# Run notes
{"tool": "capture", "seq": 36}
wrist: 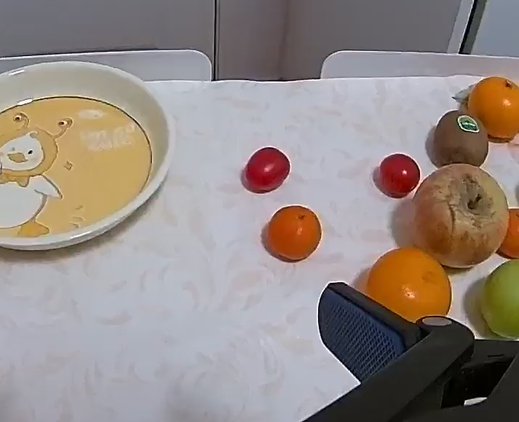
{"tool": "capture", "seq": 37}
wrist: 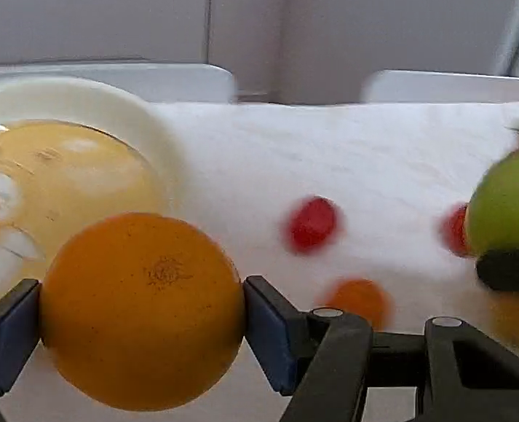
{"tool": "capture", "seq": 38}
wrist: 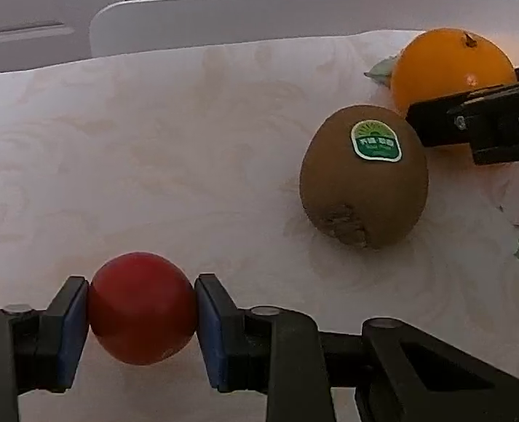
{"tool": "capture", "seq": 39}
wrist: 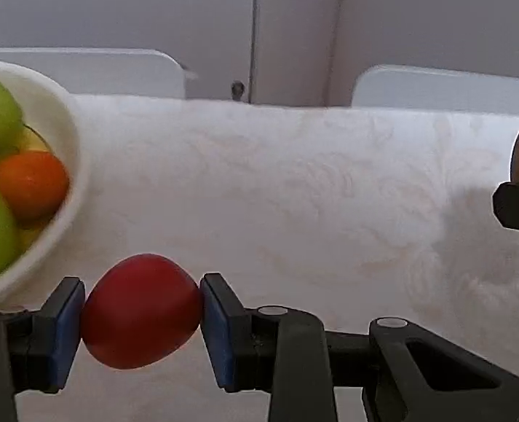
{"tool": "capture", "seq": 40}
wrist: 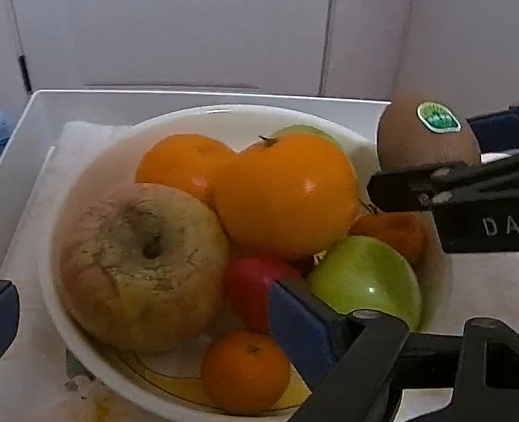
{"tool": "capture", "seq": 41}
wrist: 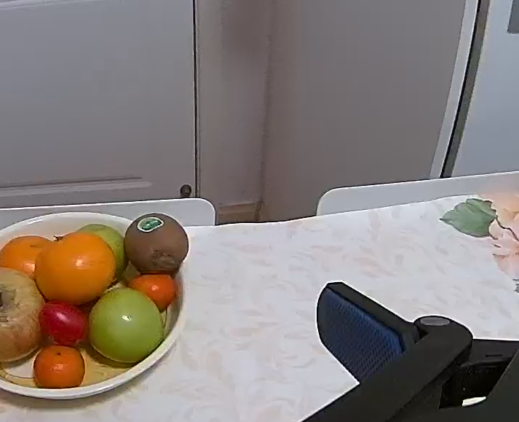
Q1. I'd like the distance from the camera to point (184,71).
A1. 134.5 centimetres

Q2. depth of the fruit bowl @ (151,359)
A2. 36.2 centimetres

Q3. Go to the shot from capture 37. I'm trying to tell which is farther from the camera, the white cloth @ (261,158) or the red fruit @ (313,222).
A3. The white cloth

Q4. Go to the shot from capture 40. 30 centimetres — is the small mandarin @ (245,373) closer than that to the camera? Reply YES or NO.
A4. YES

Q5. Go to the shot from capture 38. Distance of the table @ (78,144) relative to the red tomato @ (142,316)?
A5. 11.9 centimetres

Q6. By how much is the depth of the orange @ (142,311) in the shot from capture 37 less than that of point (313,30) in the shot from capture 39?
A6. 111.8 centimetres

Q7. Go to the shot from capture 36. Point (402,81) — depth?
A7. 51.4 centimetres

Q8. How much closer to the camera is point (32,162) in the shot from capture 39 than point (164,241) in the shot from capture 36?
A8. 14.5 centimetres

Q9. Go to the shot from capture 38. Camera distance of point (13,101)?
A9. 23.9 centimetres

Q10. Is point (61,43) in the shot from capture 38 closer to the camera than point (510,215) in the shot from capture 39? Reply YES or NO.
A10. NO

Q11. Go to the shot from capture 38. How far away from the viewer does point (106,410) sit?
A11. 16.2 centimetres

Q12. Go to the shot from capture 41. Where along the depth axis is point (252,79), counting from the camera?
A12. 140.2 centimetres

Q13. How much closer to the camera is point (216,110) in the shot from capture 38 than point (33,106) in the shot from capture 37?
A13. 10.0 centimetres

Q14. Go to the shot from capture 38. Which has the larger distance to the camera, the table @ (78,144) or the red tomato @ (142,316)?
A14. The table

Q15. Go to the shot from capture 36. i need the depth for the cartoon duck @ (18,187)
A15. 38.4 centimetres

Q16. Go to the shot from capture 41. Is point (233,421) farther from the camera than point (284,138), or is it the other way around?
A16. Point (284,138)

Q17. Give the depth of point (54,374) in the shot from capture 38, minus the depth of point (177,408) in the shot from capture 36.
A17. -19.9 centimetres

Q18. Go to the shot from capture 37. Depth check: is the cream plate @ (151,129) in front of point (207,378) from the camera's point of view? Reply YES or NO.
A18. NO

